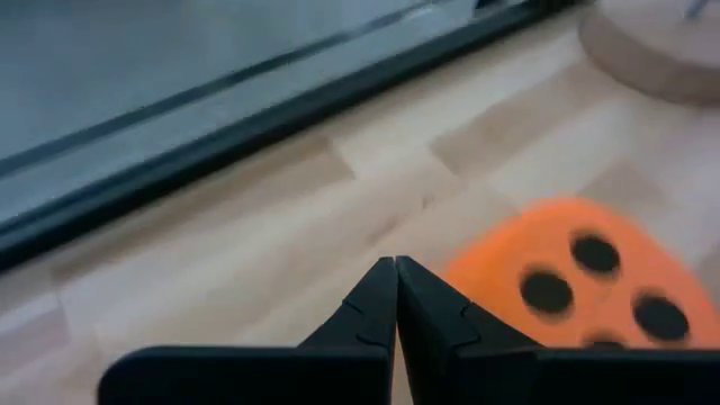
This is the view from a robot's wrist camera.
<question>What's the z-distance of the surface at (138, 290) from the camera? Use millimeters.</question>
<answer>It's 190 millimeters away.</answer>
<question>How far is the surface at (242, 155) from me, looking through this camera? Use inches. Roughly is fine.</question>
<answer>The camera is 9 inches from the surface at (242, 155).</answer>
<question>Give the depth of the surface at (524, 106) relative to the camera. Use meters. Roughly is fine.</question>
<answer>Somewhere near 0.28 meters.</answer>
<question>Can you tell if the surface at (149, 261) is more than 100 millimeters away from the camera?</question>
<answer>yes</answer>
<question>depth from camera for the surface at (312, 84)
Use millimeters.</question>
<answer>Around 257 millimeters.</answer>
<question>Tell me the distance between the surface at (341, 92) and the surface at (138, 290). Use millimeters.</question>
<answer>173 millimeters</answer>
